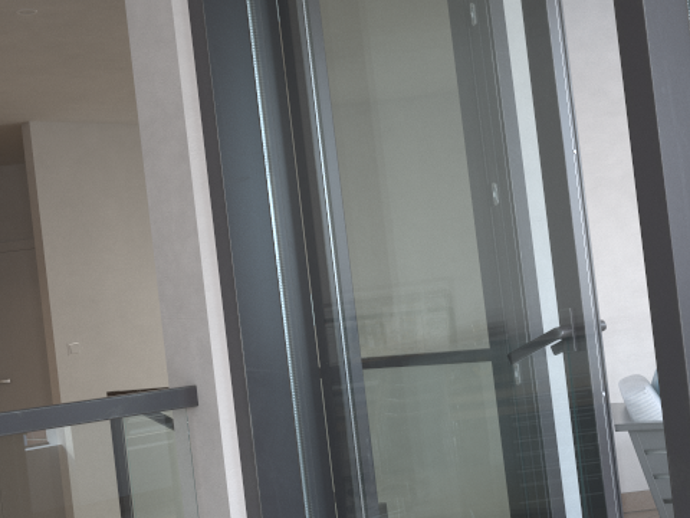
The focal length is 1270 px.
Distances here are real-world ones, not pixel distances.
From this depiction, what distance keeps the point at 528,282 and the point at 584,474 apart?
381 mm

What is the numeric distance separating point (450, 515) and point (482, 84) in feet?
2.93

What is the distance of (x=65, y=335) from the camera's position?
321 inches

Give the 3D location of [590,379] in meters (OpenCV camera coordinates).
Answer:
(0.46, 0.22, 2.33)

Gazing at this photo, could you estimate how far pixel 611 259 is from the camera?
2281mm

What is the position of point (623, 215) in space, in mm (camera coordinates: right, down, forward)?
(499, -79, 2256)

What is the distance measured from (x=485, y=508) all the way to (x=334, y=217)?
75 cm

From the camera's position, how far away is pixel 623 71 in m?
2.09

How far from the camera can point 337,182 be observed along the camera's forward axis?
2.87m

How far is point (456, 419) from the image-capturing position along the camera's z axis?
262 cm

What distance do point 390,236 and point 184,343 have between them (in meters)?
0.63

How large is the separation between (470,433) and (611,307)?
0.46 meters

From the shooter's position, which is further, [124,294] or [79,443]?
[124,294]

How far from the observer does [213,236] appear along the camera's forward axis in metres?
3.03

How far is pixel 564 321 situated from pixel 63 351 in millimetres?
6160

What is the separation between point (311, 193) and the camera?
9.67 feet

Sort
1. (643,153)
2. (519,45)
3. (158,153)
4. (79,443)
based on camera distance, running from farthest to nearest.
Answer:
(158,153)
(79,443)
(519,45)
(643,153)

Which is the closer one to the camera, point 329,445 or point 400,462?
point 400,462

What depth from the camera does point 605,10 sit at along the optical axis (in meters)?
2.26

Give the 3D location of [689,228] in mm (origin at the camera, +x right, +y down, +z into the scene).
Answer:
(567, -52, 2062)

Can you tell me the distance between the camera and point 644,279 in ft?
7.30

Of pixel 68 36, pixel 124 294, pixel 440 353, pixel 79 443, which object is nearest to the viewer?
pixel 440 353

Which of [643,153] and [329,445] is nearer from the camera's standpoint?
[643,153]
